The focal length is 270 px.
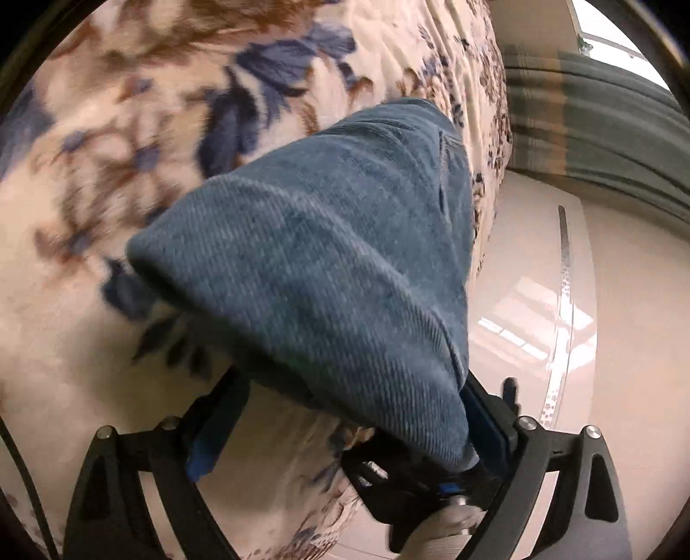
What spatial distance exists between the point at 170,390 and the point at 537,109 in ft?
5.287

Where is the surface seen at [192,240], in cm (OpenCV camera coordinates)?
(-3.5, -1.2, 5.2)

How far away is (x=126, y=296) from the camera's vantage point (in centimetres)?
7.8

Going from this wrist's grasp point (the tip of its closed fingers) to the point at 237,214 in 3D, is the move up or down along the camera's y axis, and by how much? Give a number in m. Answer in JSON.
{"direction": "up", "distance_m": 0.053}

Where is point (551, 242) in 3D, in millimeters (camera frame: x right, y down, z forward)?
(802, -192, 792)

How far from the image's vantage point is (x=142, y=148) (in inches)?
2.61

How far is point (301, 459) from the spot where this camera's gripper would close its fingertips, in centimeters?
17.6

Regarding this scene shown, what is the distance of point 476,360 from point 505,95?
1.045 metres

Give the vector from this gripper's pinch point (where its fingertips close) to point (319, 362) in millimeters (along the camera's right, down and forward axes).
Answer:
(-6, -18, -71)

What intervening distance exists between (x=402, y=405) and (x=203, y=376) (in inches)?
4.21

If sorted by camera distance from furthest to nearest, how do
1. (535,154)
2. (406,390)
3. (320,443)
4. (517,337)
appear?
(535,154), (517,337), (320,443), (406,390)

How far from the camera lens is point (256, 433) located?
0.555 feet

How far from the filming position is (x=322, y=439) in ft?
0.820

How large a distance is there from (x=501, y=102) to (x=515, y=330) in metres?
0.803

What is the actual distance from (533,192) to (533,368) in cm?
94.4

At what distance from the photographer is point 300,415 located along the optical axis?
0.207 meters

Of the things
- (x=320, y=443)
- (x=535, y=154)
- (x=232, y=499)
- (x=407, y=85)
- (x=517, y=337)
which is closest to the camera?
(x=232, y=499)

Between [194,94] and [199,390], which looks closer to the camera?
[194,94]

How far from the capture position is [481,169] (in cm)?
49.4

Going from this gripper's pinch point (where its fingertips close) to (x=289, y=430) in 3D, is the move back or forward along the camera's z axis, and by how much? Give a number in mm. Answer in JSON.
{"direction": "forward", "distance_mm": 69}

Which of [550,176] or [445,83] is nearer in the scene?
[445,83]

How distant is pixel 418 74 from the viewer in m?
0.207

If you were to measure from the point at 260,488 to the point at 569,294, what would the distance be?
3.143 ft

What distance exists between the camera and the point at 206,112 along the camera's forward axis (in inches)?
3.20

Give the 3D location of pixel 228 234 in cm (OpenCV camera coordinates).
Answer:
(-2.7, -1.3, 5.5)

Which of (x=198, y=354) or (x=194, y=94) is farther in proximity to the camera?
(x=198, y=354)

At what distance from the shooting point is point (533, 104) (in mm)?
825
